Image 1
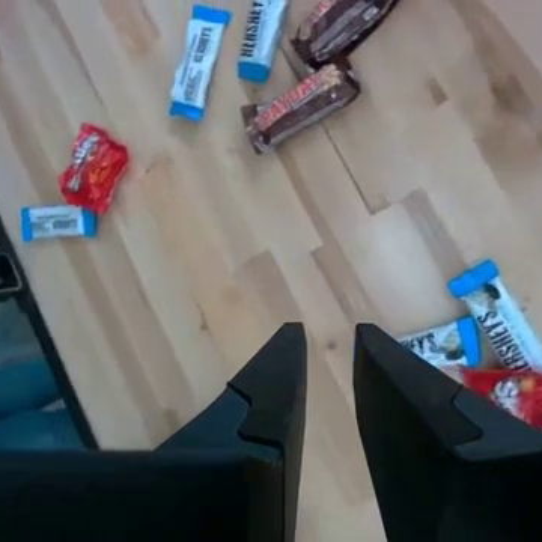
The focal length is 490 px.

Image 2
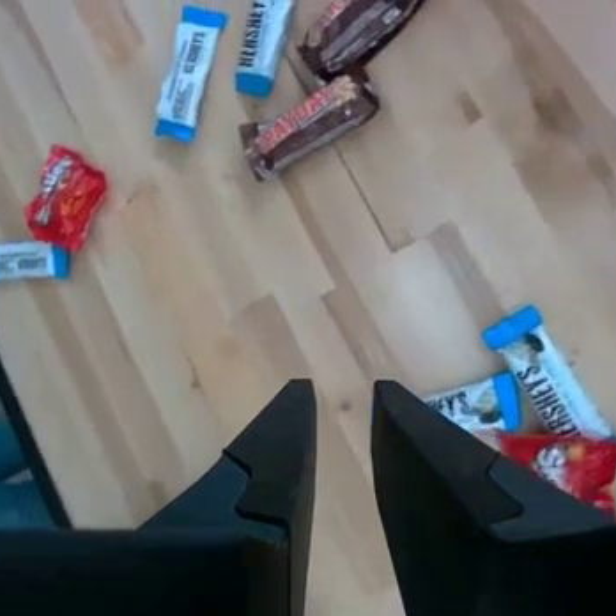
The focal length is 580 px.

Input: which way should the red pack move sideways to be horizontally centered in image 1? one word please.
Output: Right.
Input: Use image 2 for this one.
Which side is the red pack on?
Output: Left.
